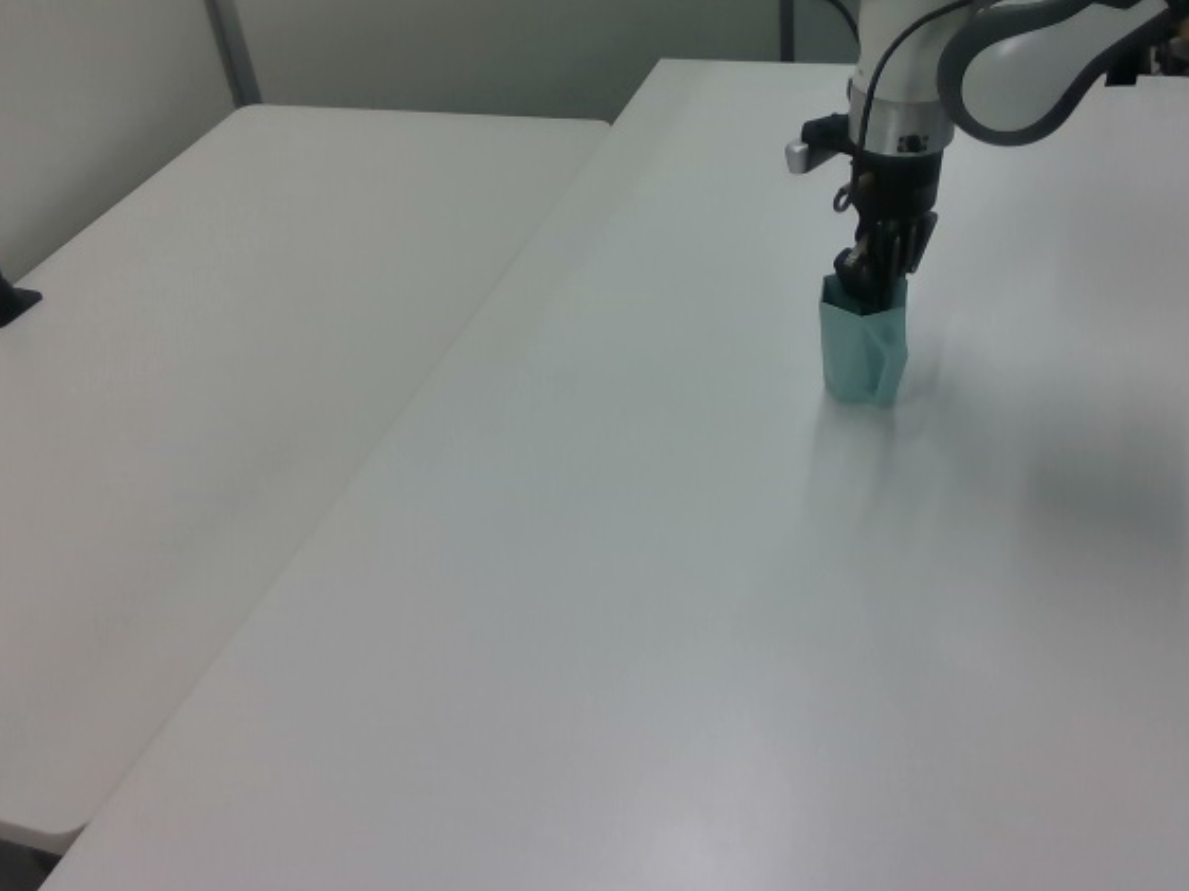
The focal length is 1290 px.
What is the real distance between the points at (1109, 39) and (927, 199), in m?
0.239
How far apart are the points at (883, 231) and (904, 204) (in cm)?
3.4
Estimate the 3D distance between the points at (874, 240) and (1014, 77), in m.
0.235
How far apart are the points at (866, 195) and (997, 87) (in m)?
0.204
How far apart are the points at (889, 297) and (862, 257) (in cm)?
10.6
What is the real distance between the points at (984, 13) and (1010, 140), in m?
0.093
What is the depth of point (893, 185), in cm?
108.2
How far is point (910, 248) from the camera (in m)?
1.156
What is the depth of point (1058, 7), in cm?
88.4
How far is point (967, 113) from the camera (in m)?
0.934
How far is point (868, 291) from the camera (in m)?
1.139
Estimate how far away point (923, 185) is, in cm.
108.5
